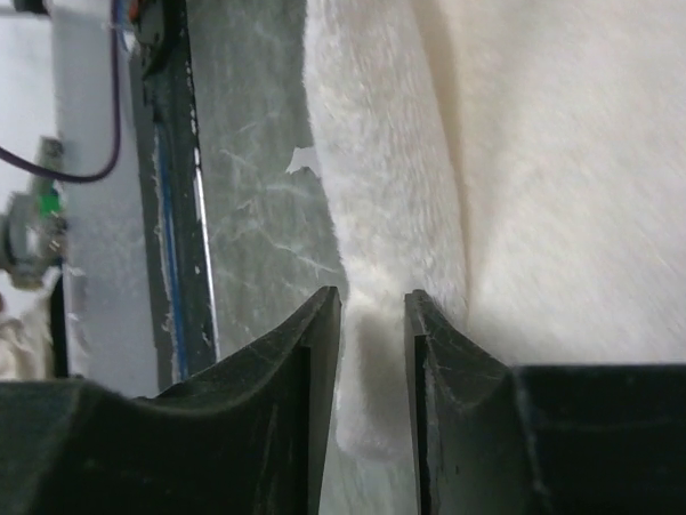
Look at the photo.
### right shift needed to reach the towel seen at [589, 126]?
Yes

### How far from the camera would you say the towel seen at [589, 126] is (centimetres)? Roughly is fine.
12

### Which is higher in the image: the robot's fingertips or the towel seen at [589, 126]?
The towel seen at [589, 126]

